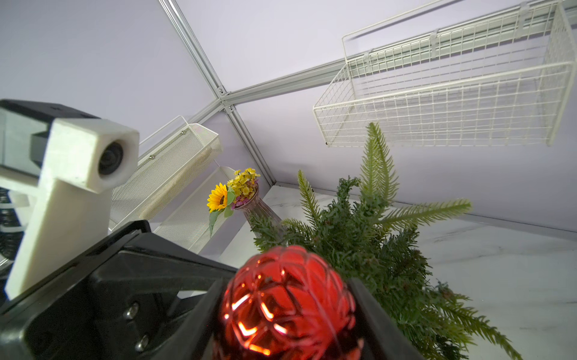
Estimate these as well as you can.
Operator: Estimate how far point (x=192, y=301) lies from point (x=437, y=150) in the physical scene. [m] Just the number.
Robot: 0.532
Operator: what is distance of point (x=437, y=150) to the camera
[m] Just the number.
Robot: 0.454
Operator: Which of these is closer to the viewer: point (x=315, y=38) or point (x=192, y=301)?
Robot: point (x=192, y=301)
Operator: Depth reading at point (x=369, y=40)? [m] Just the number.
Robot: 0.378
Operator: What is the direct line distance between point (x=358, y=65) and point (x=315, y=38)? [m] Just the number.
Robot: 0.109
